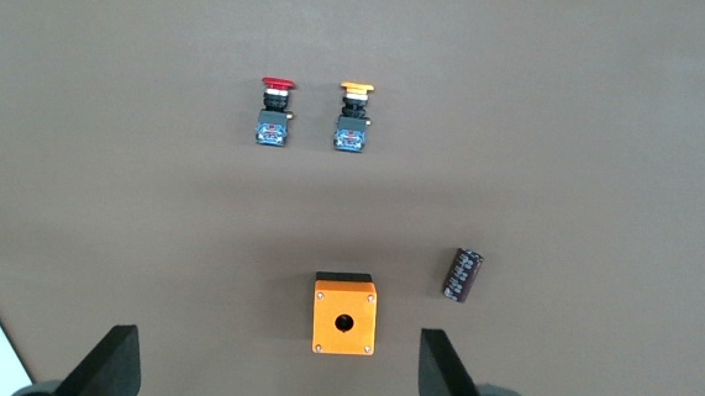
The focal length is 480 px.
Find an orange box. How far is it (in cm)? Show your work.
Pixel: (346, 297)
Edge pixels: (343, 353), (346, 273)
Size in pixels = sqrt((346 - 343)^2 + (353 - 273)^2) = 80 px
Physical size: about 9.5 cm
Distance from the camera = focal length * physical size / size in pixels = 480 * 9.5 / 80 = 57.0 cm
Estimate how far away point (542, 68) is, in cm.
57.1
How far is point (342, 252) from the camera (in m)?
0.609
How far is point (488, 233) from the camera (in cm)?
60.2
